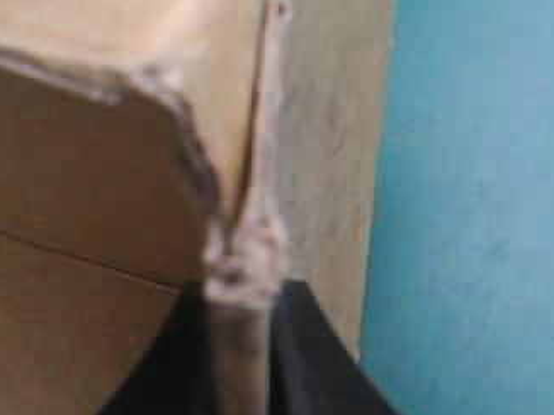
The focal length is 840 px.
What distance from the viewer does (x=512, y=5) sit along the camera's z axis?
27.7 cm

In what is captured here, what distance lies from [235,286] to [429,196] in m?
0.185

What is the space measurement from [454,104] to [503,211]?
0.124 ft

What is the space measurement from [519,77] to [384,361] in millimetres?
99

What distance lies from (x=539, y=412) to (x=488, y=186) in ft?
0.219

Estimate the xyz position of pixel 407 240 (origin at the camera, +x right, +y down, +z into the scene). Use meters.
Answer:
(0.041, 0.010, 0.269)

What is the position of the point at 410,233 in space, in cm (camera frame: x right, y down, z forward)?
(4.2, 0.8, 26.9)

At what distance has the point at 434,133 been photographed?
274 mm

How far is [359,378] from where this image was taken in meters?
0.094

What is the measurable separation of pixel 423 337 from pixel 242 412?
0.566 ft

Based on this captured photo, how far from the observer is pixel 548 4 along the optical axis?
0.902ft

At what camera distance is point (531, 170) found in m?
0.266

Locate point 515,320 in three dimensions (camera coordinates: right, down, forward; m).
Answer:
(0.070, 0.033, 0.258)

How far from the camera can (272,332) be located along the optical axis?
10.2 centimetres

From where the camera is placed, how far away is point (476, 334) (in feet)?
0.852

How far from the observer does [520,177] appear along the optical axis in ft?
0.873

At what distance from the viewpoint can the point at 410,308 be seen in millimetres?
265

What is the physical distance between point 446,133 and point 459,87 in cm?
1.6
